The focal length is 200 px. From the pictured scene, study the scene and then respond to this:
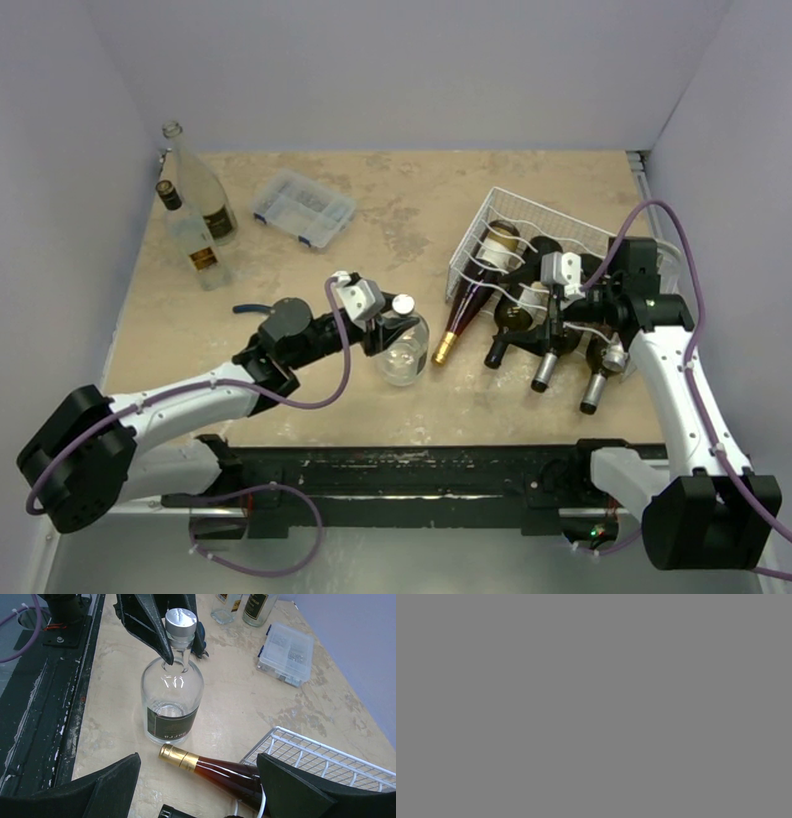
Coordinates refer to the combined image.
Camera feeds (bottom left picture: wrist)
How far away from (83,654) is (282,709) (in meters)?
0.48

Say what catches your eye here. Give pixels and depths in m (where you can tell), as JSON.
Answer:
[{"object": "amber bottle", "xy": [219, 773], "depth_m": 0.314}, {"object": "clear bottle", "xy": [172, 699]}]

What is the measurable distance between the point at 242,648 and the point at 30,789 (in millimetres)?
556

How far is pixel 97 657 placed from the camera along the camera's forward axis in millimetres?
463

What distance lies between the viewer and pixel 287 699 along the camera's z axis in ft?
1.68

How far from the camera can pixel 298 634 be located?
2.016ft

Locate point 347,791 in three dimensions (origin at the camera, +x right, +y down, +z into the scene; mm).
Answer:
(51, 29, 70)

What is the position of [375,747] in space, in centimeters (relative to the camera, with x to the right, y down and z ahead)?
(41.9, 9.4, 48.3)

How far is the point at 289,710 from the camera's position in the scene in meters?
0.49

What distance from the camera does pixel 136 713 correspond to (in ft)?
1.33

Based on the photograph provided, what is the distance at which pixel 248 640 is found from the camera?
616 mm

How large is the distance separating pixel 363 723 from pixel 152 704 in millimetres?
547

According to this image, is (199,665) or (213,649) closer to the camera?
(199,665)

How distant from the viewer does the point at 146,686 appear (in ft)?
0.91

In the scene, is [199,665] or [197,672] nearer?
[197,672]

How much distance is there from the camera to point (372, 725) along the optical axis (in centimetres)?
52.2

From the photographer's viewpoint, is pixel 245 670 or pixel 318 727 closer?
pixel 318 727

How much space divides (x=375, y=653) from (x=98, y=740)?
71.2cm
